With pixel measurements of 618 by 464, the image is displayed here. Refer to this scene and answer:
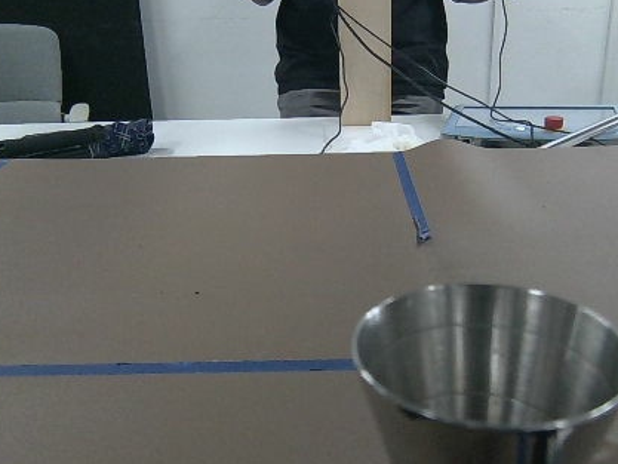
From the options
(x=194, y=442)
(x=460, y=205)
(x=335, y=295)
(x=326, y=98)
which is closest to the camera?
(x=194, y=442)

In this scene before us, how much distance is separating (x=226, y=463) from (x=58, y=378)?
110 mm

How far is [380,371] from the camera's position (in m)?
0.13

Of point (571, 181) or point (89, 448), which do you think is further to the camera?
point (571, 181)

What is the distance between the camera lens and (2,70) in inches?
89.71

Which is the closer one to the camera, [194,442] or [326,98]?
[194,442]

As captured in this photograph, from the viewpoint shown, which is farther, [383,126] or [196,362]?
[383,126]

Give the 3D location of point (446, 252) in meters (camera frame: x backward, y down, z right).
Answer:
(-0.456, 0.014, 0.092)

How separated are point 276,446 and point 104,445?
71 mm

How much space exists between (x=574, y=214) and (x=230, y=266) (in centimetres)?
26.2

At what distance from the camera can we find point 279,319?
381 millimetres

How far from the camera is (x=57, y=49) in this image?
2.31 meters

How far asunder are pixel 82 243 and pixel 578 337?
0.43 meters

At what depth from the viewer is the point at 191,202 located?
58.0cm

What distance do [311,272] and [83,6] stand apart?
2150mm

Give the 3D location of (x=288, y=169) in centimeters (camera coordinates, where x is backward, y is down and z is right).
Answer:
(-66.1, -5.9, -2.0)

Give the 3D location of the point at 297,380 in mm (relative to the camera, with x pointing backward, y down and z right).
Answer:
(-323, 70, -6)

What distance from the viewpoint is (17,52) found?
2.27 m

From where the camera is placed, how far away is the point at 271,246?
481mm

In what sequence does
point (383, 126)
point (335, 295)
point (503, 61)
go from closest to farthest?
1. point (335, 295)
2. point (383, 126)
3. point (503, 61)

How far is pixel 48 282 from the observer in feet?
1.45

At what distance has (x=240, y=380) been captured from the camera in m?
0.33

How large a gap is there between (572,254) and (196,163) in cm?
38.5
